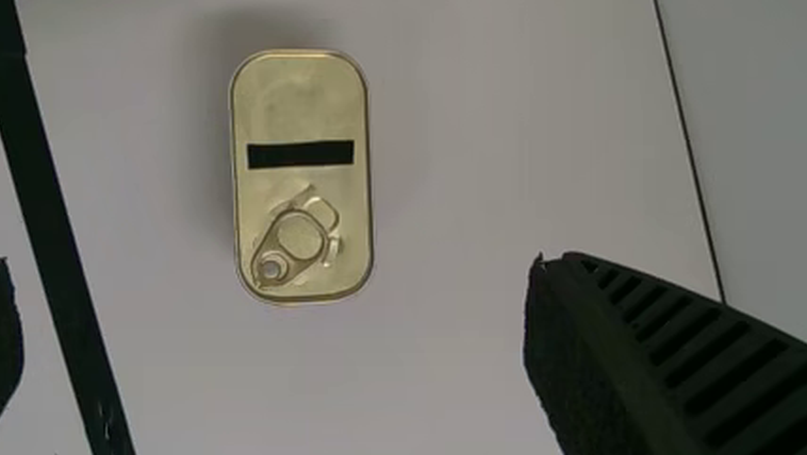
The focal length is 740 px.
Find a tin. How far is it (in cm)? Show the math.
Location: (302, 116)
Opposite edges: (297, 49), (306, 301)
Size in the image = √((306 − 297)² + (301 − 49)²) = 252 px
Real size ≈ 10.1 cm
Distance = focal length × real size / size in the image = 740 × 10.1 / 252 = 29.7 cm
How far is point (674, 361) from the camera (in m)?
0.086
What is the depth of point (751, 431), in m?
0.074
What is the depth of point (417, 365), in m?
0.354
